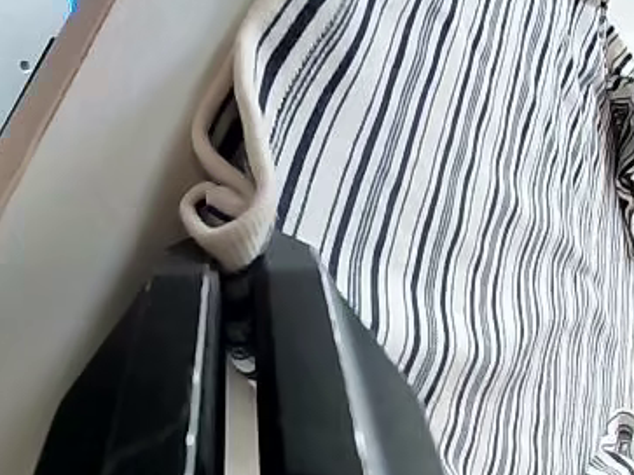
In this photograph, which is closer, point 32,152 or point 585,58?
point 32,152

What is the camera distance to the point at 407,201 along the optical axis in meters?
0.142

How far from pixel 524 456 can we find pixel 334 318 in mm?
157

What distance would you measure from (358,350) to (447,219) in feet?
0.319

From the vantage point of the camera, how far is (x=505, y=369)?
0.187m

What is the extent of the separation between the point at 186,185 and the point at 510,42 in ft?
0.507

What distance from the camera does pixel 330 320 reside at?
7.2 centimetres

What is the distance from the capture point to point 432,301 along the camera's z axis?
5.88 inches

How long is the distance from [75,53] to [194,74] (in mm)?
21

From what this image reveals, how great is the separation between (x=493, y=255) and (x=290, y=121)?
0.340 ft

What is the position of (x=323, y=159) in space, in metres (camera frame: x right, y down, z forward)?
(0.001, -0.017, 0.115)

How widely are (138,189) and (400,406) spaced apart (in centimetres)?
5.2

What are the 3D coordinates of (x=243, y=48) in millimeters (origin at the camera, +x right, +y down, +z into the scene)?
(-13, -35, 94)

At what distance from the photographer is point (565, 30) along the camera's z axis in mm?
252

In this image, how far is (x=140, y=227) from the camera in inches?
3.40

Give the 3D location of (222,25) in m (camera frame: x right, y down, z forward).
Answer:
(-0.018, -0.040, 0.096)

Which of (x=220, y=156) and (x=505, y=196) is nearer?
(x=220, y=156)

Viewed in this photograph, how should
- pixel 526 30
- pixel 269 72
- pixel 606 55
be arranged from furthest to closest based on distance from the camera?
pixel 606 55, pixel 526 30, pixel 269 72

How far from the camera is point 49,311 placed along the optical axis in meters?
0.078

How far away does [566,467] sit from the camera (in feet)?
0.771

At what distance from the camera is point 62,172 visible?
3.02 inches

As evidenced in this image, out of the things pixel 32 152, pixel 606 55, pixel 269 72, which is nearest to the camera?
pixel 32 152

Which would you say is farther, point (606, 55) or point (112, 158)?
point (606, 55)
